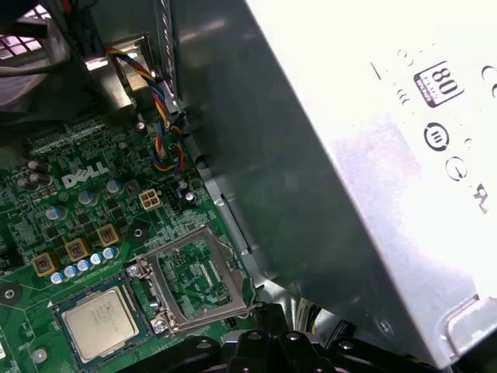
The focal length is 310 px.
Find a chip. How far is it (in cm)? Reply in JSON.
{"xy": [107, 233], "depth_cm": 17.7}
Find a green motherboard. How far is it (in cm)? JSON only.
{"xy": [101, 210], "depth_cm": 18.6}
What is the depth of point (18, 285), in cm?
17.1
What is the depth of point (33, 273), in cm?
17.4
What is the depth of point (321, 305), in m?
0.116
